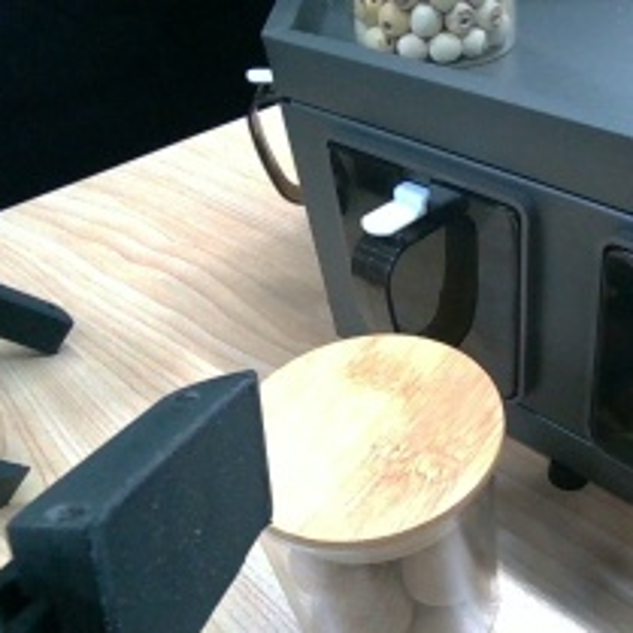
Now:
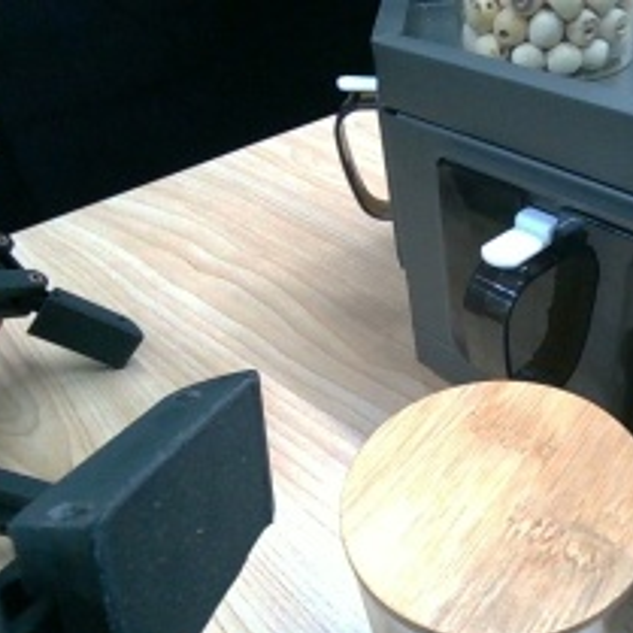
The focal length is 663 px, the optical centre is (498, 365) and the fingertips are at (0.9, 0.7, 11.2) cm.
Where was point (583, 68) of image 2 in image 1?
[463, 55]
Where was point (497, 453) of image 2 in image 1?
[368, 394]
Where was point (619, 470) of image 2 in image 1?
[472, 403]
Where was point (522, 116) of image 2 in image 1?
[397, 100]
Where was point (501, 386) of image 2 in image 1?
[378, 339]
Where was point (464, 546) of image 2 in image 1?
[332, 469]
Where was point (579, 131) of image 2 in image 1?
[444, 112]
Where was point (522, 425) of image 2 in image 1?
[393, 370]
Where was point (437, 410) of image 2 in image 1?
[319, 361]
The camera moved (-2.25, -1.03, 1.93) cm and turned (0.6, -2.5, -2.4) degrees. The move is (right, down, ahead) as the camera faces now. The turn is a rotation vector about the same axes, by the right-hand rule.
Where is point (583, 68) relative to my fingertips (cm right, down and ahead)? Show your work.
Match in image 1: (463, 55)
Lens distortion: small
With the camera's turn undone = (463, 55) rotated by (-0.6, 2.5, 2.4) degrees = (505, 63)
Disparity in x = 505 − 583 = -78 px
Pixels from centre = 505 − 498 = 7 px
Depth = (focal length × move right − pixels from centre × move ahead) / disparity = (663 × (-2.25) − 7 × 1.93) / (-78) = (-1491.75 − 13.51) / (-78) = -1505.26 / (-78) = 19.3 cm
Right of the camera = (x − centre x) × depth / focal length = (583 − 498) × 19.3 / 663 = 2.5 cm
Down from the camera = (y − centre y) × depth / focal length = (68 − 365) × 19.3 / 663 = -8.6 cm
From the fingertips = (right, down, depth) − fingertips = (2.5, -8.6, 19.3) − (0.9, 0.7, 11.2) = (1.6, -9.3, 8.1) cm
Would closing now pinch that exact spot? no
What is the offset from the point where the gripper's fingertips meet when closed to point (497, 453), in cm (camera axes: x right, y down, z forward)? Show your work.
Match in image 1: (368, 394)
Lens distortion: small
With the camera's turn undone = (368, 394) rotated by (-0.6, 2.5, 2.4) degrees = (397, 396)
Disparity in x = 397 − 497 = -100 px
Pixels from centre = 397 − 498 = -101 px
Depth = (focal length × move right − pixels from centre × move ahead) / disparity = (663 × (-2.25) − (-101) × 1.93) / (-100) = (-1491.75 − (-194.93)) / (-100) = -1296.82 / (-100) = 13.0 cm
Right of the camera = (x − centre x) × depth / focal length = (497 − 498) × 13.0 / 663 = 0.0 cm
Down from the camera = (y − centre y) × depth / focal length = (453 − 365) × 13.0 / 663 = 1.7 cm
From the fingertips = (right, down, depth) − fingertips = (0.0, 1.7, 13.0) − (0.9, 0.7, 11.2) = (-0.9, 1.0, 1.8) cm
Would closing now pinch that exact spot? maybe
